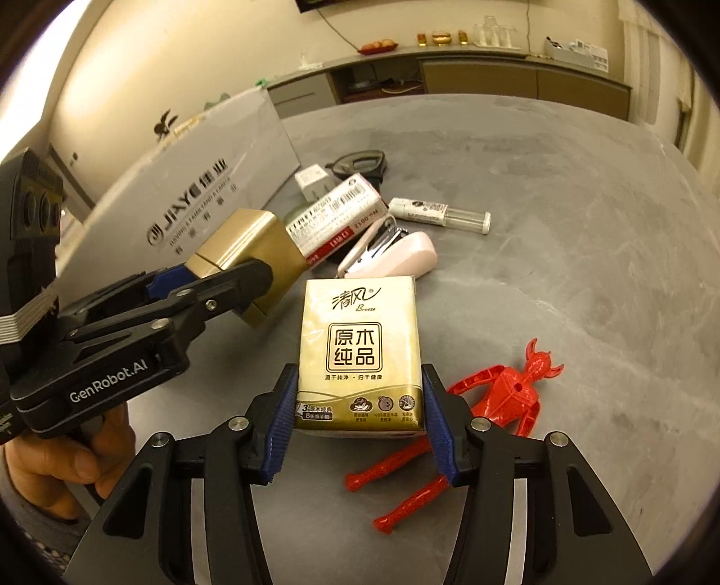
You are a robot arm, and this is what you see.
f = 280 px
Looking at this photo, is the point at column 445, row 425 farther from the camera than the tissue pack near column 360, row 351? Return a boolean. false
What is the distance between the camera and the table near column 562, row 203? about 17.9 cm
Does the point at column 406, row 93 or the point at column 405, row 173 sit farther from the camera? the point at column 406, row 93
Please report the distance between the lens and the point at column 357, row 92. about 124.4 cm
distance camera the point at column 289, row 93 about 123.8 cm
Taking 6 cm as the threshold, is the point at column 417, row 415 beyond it from the camera? Return a boolean. true
I'd like to know the distance between the point at column 357, row 92 and the tissue pack near column 360, row 351. about 162.8 cm
